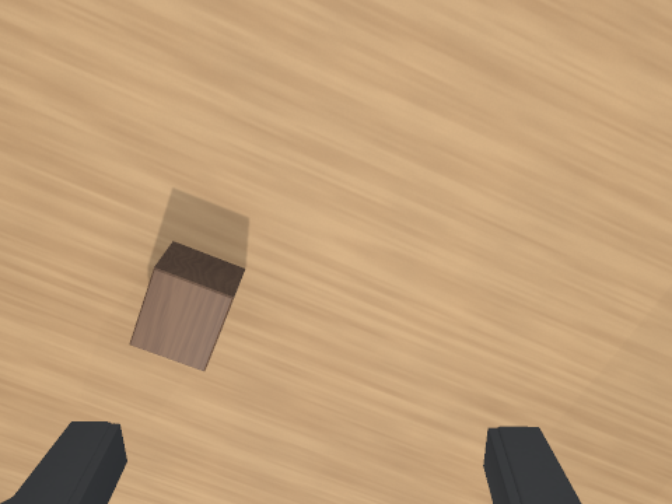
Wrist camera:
measured distance point x=345, y=185 to the block at pixel x=186, y=305 ... 8.4 cm
the block at pixel x=186, y=305 distance from viewpoint ... 25.5 cm
point x=434, y=406 camera depth ... 30.6 cm
est. distance point x=434, y=406 to point x=97, y=107 ... 21.0 cm
